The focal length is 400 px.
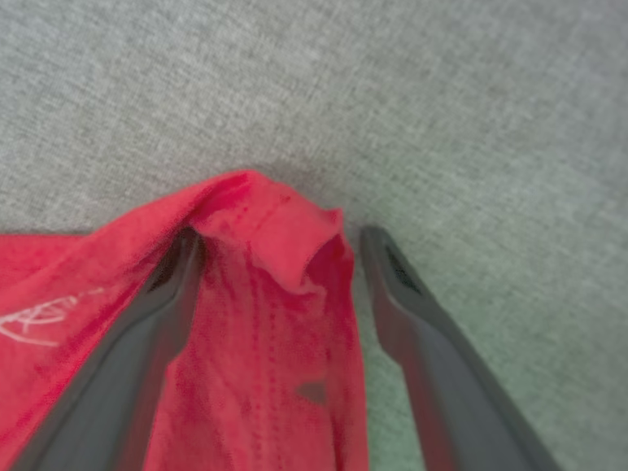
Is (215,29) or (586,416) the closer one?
(215,29)

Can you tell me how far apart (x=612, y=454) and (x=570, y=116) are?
0.294 feet

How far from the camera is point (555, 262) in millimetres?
99

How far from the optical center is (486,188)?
0.095 metres

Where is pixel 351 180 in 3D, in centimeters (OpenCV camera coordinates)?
(0.9, -1.3, 9.3)

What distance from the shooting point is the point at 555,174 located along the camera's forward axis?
0.094 meters

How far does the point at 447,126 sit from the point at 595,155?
35mm

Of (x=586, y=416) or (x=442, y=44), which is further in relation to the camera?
(x=586, y=416)

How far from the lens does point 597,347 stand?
0.345 feet

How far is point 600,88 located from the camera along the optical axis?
0.090 m

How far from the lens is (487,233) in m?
0.097

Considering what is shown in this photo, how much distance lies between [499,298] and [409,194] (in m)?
0.034

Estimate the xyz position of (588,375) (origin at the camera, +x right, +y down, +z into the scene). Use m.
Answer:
(0.069, 0.035, 0.107)

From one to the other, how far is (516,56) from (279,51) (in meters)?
0.052

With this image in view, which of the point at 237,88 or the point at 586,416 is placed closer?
the point at 237,88

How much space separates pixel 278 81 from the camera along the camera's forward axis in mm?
87

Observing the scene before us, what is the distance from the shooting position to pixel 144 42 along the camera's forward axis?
8.4cm

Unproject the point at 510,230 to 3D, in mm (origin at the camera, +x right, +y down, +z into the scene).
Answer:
(46, -1, 97)

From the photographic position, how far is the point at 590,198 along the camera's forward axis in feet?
0.314

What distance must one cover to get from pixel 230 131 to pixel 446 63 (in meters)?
0.050
